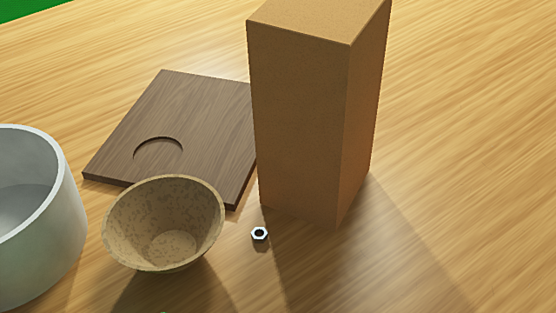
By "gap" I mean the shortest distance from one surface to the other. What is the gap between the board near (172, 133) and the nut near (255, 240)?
About 3.0 centimeters
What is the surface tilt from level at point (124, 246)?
About 59 deg
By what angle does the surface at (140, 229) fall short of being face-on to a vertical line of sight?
About 57 deg
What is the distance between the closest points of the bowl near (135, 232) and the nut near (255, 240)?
About 3.6 centimeters
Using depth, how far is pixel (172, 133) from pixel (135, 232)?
About 13.7 centimeters
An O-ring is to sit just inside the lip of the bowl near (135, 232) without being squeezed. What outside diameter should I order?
About 9.1 centimeters
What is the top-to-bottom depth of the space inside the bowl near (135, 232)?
About 4.1 centimeters
